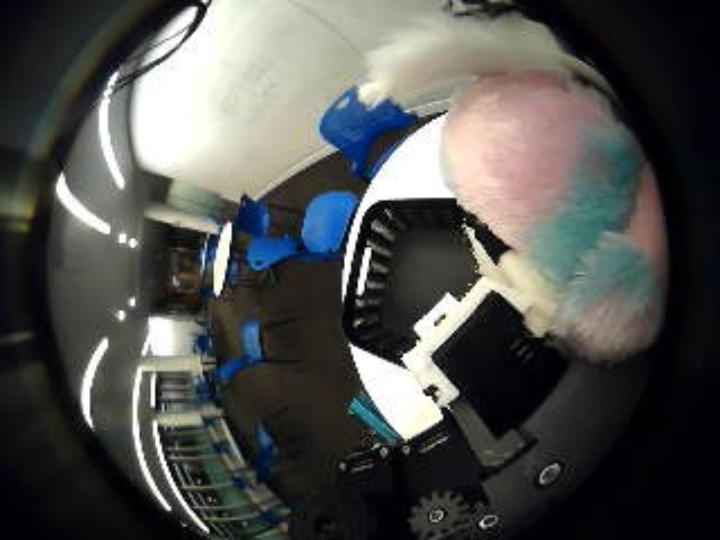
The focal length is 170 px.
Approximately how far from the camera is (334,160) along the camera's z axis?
6.763 feet

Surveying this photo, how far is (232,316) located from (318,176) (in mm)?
3480

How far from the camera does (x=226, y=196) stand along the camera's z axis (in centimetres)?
328.5

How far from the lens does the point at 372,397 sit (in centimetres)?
39.5

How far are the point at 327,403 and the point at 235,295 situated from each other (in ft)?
10.413

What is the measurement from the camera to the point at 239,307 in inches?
119.80

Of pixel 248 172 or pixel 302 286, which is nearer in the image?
pixel 302 286

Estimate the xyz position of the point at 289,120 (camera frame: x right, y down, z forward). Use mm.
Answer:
(-828, -1763, 1555)

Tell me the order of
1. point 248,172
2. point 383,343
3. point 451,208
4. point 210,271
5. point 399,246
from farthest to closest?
point 210,271 > point 248,172 > point 399,246 > point 383,343 > point 451,208

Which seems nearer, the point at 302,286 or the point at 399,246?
the point at 399,246

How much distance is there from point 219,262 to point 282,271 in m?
0.853

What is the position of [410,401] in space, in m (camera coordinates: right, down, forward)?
(0.130, 0.334, 0.336)

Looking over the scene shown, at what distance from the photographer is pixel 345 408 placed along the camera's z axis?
132.8 centimetres

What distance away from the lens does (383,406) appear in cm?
37.2

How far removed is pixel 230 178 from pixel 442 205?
394.1 centimetres

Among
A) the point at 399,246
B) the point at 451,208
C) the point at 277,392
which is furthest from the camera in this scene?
the point at 277,392

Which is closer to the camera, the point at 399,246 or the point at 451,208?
the point at 451,208

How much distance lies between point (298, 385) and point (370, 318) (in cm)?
200.1

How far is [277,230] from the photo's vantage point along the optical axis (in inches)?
97.32

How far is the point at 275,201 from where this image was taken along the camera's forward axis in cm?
293.2

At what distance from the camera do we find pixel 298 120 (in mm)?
1566

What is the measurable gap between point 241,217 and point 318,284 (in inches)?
40.43

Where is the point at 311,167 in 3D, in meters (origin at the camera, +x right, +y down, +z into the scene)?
(-0.714, -1.529, 2.367)
